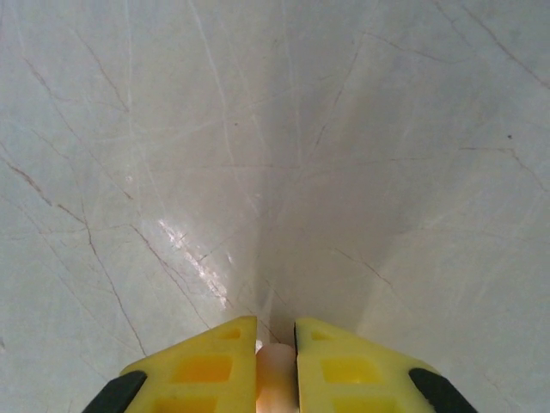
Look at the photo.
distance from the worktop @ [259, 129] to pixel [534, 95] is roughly 6.2 cm
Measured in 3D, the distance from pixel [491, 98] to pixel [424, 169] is 2.1 cm.
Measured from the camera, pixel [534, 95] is 7.3 cm away.
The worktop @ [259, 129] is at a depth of 8.5 cm.
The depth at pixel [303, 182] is 8.6 cm.
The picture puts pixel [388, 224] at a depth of 8.4 cm.
